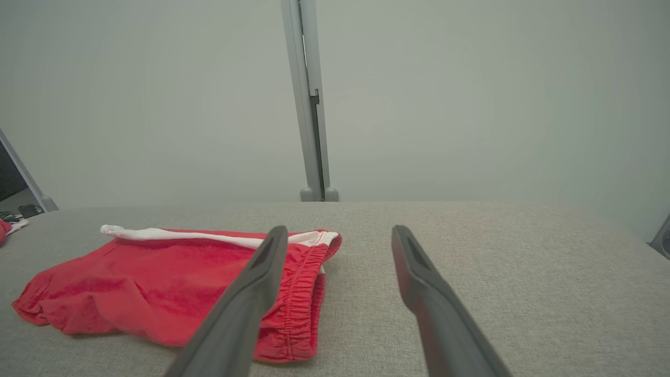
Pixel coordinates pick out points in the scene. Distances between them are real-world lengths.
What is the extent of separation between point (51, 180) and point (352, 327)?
3.972ft

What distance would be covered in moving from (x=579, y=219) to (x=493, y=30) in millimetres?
423

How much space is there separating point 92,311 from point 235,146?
0.591 meters

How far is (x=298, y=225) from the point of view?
1.184 feet

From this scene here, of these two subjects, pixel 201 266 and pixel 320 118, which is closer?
pixel 201 266

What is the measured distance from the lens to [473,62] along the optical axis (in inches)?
21.71

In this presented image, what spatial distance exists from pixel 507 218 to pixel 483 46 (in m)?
0.411

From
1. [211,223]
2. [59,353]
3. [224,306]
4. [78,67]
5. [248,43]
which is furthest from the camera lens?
[78,67]

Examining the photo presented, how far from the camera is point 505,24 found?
1.669ft

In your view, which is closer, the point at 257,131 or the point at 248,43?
the point at 248,43

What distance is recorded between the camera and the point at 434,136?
2.118 feet

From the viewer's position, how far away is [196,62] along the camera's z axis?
0.623 meters

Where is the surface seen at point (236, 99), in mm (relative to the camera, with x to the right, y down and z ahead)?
(-250, -287, 660)

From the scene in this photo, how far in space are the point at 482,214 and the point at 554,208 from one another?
0.121m

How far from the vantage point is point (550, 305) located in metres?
0.222

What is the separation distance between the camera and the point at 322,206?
0.421 meters

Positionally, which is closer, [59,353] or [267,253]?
[267,253]

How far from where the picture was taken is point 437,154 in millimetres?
669

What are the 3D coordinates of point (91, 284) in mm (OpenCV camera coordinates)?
(-226, 69, 234)

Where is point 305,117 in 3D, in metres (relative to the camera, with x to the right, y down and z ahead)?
(-0.072, -0.244, 0.669)

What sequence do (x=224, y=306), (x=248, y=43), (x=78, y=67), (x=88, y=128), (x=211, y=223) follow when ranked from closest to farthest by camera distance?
(x=224, y=306) < (x=211, y=223) < (x=248, y=43) < (x=78, y=67) < (x=88, y=128)

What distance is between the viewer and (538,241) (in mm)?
303

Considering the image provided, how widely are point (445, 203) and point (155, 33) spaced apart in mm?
755
